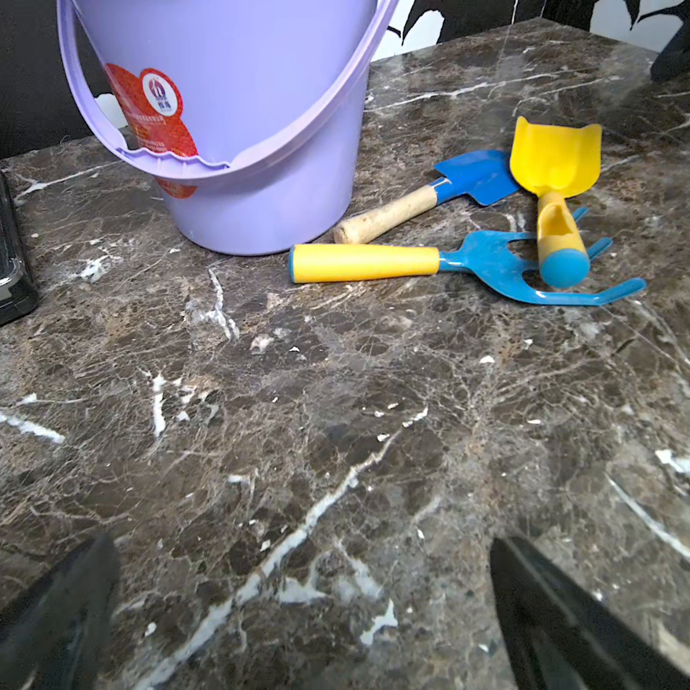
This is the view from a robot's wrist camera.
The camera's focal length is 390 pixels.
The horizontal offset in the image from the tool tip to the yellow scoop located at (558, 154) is 0.22 m to the right.
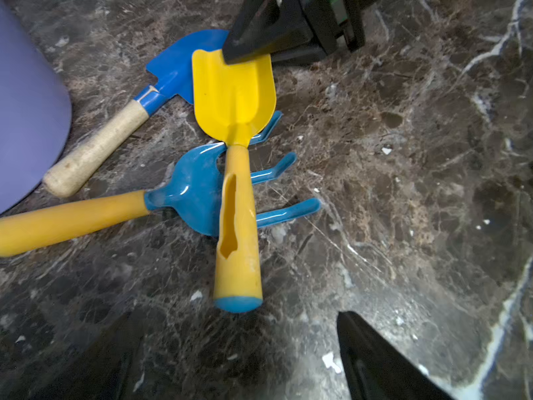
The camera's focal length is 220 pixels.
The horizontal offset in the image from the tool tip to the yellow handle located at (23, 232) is 0.14 m to the left.
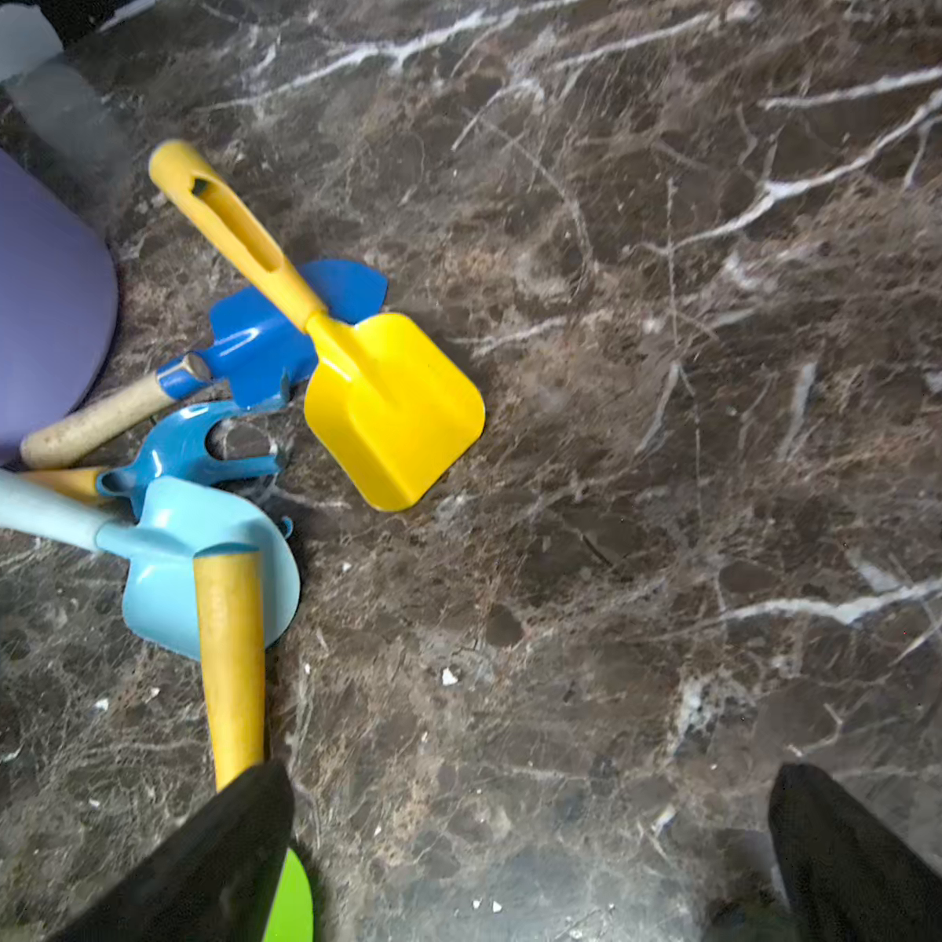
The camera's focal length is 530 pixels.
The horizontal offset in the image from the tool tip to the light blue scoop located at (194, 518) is 0.16 m to the left.
